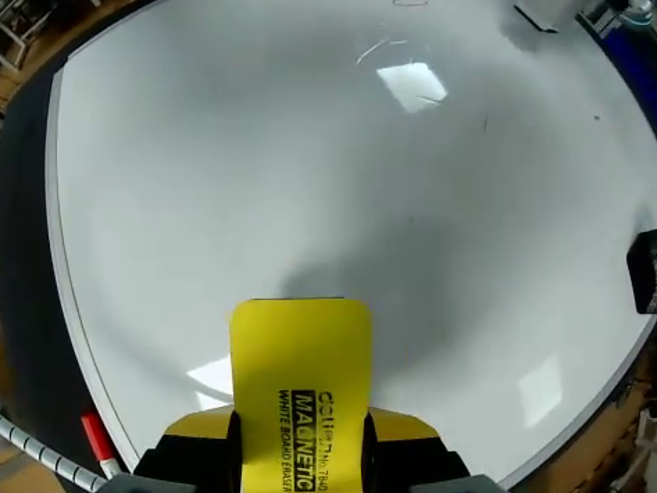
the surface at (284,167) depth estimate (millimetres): 172
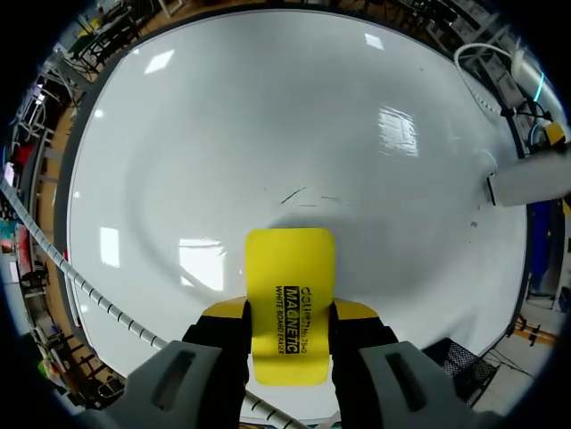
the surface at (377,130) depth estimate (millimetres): 144
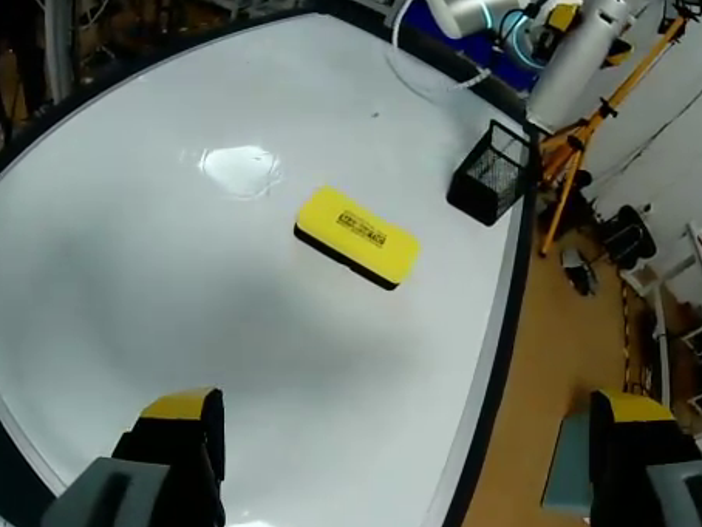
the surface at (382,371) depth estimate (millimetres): 253
